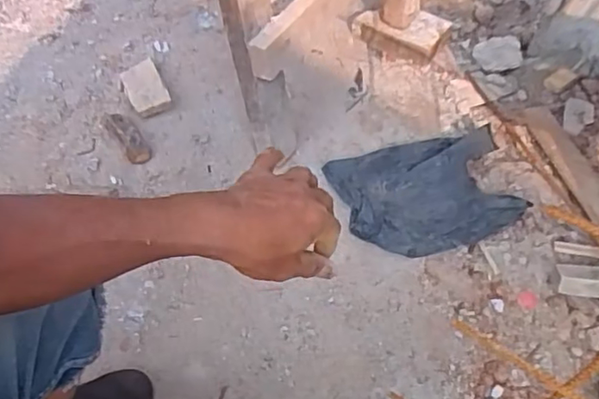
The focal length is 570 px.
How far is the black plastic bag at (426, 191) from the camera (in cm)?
95.2
